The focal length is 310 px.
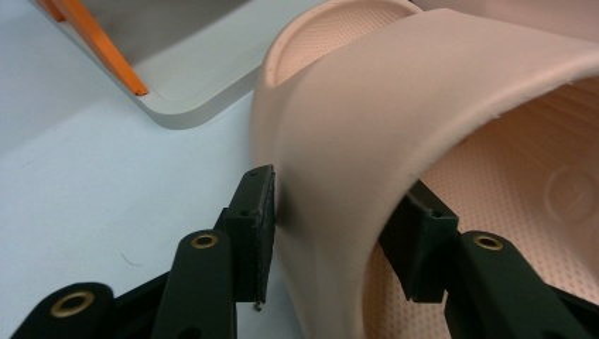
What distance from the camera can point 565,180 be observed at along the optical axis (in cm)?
10.2

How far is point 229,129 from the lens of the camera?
0.530ft

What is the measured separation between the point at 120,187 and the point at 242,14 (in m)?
0.135

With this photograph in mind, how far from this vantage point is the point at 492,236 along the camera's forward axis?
0.065 metres

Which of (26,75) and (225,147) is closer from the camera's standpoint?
(225,147)

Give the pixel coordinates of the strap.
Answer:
(394, 106)

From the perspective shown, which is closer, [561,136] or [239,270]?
[239,270]

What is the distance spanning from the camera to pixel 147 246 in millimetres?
129

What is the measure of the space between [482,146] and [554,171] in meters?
0.026

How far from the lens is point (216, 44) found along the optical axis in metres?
0.188

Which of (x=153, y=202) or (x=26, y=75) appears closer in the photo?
(x=153, y=202)

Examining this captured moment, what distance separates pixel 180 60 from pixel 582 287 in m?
0.207

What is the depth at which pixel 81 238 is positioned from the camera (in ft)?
0.436

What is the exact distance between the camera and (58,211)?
0.141 m

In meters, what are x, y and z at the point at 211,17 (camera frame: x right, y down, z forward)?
(-0.058, -0.101, 0.204)

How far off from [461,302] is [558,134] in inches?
3.14

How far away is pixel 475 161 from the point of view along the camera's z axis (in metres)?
0.125

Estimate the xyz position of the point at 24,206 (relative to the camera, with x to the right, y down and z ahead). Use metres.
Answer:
(-0.129, 0.018, 0.143)
